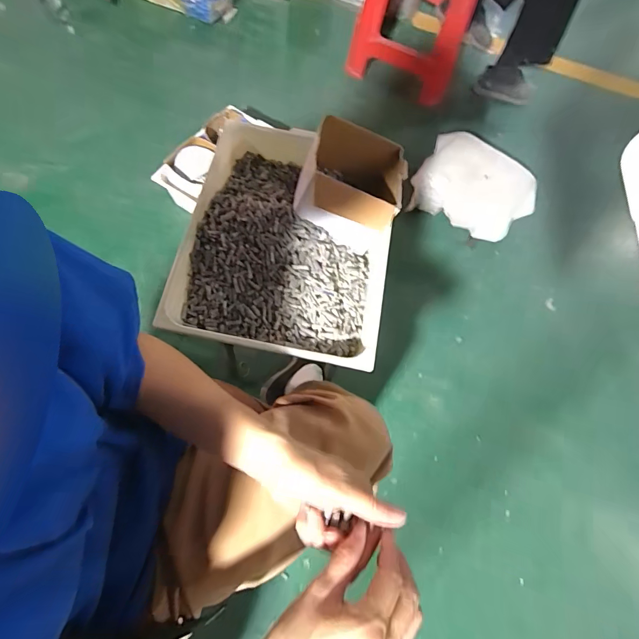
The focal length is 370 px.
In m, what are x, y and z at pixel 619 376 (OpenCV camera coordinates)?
(0.841, 0.159, 1.064)

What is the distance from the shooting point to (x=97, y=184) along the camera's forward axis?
110.8 centimetres

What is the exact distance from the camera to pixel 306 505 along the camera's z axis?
0.339 meters

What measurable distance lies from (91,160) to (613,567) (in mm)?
1803

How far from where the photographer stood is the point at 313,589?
288mm

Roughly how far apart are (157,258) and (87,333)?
81.7 centimetres

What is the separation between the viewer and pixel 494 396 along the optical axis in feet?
3.275

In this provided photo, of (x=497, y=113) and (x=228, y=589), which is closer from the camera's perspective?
(x=228, y=589)

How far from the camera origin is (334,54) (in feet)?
4.690

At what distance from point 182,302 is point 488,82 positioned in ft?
4.624

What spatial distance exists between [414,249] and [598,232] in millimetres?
684

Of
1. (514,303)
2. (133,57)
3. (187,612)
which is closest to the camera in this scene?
(187,612)

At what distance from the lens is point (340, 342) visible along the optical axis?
520 mm

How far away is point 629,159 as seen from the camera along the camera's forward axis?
319 mm

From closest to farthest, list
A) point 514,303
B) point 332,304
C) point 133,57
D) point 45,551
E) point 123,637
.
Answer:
point 45,551 < point 123,637 < point 332,304 < point 514,303 < point 133,57

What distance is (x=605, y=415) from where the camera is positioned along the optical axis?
3.347 ft

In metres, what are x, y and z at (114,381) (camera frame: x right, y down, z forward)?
(-0.184, 0.055, 0.336)

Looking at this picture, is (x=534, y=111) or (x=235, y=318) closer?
(x=235, y=318)

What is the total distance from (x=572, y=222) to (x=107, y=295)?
4.900ft

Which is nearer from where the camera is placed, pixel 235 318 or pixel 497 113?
pixel 235 318

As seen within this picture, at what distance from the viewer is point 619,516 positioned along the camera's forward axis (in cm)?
95.8

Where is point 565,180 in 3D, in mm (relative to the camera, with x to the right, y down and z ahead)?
(854, -483, 1287)

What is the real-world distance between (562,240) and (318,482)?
1.410 meters
